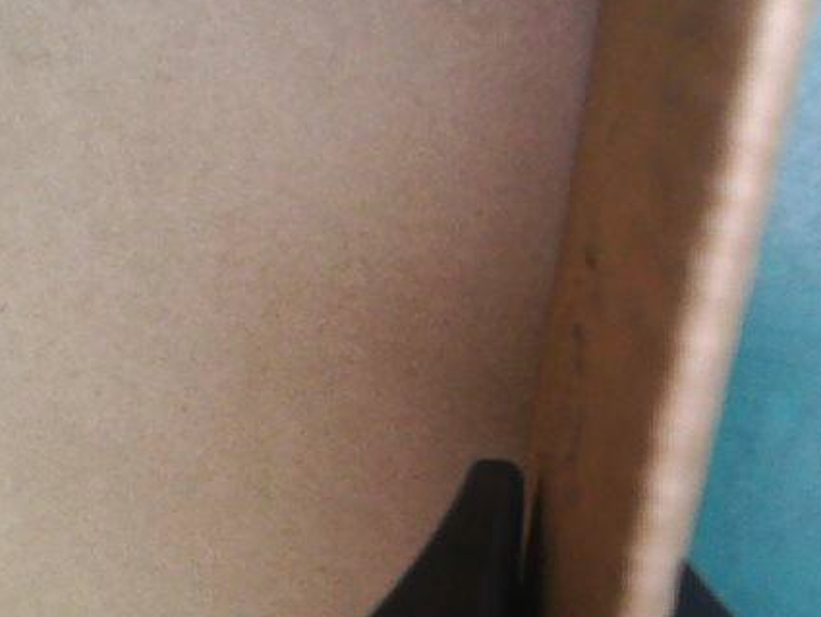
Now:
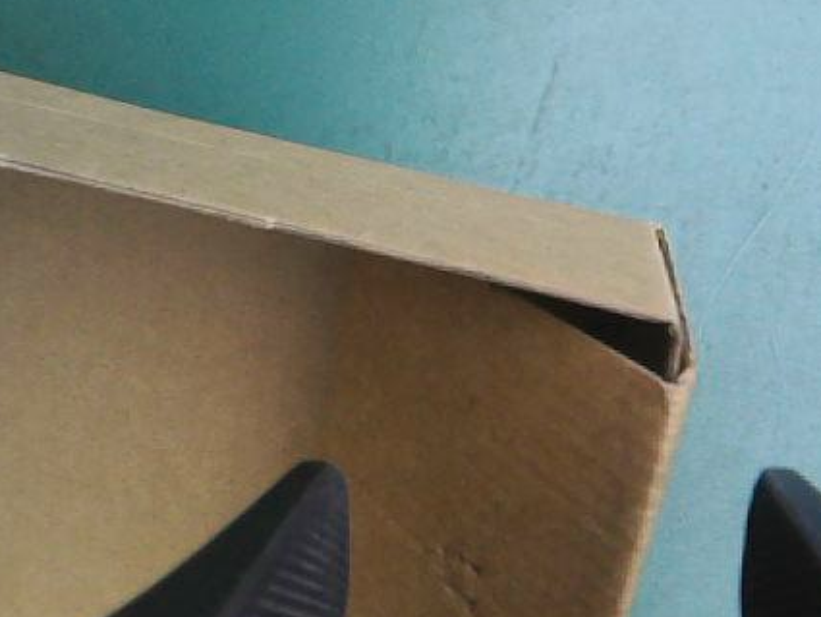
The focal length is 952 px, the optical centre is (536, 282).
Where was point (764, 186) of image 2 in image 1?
out of view
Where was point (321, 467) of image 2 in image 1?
on the gripper
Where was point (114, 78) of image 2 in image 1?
out of view
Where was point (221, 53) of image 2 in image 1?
out of view
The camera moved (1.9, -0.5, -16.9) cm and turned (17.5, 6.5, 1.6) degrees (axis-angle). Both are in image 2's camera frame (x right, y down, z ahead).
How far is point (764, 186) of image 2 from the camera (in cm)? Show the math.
Same point in image 1: out of view, so can't triangulate
Depth by eye: about 32.3 cm
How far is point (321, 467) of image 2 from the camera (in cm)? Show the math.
Same point in image 1: it moves with the camera, so can't triangulate
Depth by eye: about 11.6 cm
